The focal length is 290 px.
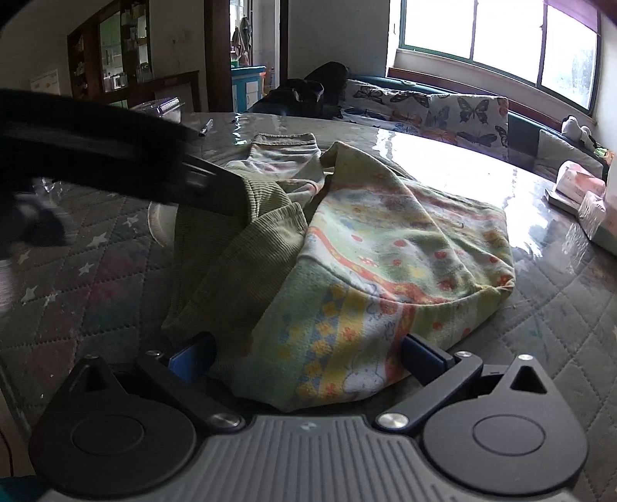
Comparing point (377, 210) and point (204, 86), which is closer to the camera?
point (377, 210)

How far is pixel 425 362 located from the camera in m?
0.100

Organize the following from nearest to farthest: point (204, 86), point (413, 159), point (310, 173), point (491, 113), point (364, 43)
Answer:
point (310, 173)
point (413, 159)
point (491, 113)
point (364, 43)
point (204, 86)

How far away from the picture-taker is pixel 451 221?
24.2cm

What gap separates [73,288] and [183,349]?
0.599ft

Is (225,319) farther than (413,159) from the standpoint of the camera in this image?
No

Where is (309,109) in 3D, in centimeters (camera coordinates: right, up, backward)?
(0.3, 87.8, -142.8)

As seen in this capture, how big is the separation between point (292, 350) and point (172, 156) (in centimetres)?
8.1

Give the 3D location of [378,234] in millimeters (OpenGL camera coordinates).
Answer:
(50, 24, -199)

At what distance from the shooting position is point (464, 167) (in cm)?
41.1

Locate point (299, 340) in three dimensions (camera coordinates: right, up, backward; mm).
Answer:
(-4, -29, -111)

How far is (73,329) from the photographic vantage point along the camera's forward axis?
0.157 meters

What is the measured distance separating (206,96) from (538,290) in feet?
9.722

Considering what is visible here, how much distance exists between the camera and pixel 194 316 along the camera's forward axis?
0.428 ft

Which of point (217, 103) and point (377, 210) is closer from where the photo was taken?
point (377, 210)

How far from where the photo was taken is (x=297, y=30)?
1.644 metres

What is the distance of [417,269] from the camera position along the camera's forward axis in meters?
0.169

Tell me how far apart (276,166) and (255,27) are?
14.588 ft

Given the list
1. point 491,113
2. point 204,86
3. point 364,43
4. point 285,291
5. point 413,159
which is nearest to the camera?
point 285,291

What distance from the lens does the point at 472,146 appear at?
4.880 ft

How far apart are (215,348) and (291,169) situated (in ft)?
0.877

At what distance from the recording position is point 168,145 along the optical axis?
0.211 ft

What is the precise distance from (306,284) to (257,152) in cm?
33.6
